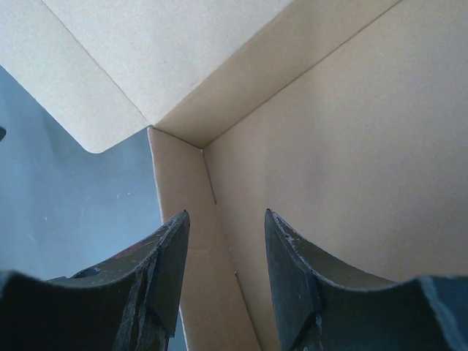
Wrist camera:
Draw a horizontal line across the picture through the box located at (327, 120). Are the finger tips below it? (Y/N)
Y

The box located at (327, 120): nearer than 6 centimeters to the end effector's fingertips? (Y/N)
N

